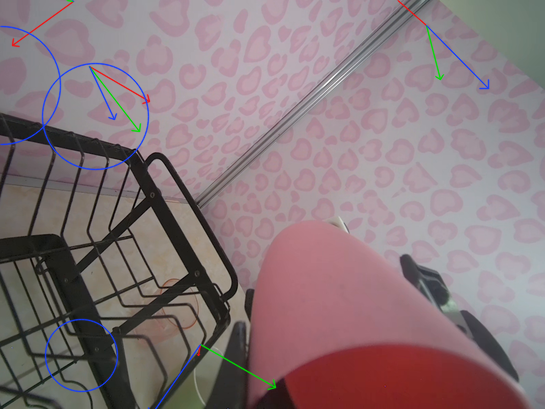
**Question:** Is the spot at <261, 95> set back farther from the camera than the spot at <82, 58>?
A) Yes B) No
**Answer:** A)

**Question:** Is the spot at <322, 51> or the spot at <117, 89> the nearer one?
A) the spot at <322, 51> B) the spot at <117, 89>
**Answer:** B)

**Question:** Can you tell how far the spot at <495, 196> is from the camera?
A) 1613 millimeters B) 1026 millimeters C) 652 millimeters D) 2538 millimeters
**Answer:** C)

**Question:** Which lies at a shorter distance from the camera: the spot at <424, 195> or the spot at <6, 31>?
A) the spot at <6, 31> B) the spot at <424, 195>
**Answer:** A)

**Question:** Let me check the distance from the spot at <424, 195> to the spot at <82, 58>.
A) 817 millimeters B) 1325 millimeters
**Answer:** A)

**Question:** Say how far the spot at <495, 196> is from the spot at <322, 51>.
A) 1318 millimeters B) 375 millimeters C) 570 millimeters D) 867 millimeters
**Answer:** C)

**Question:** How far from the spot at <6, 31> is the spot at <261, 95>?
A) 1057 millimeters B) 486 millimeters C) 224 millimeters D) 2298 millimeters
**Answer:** B)

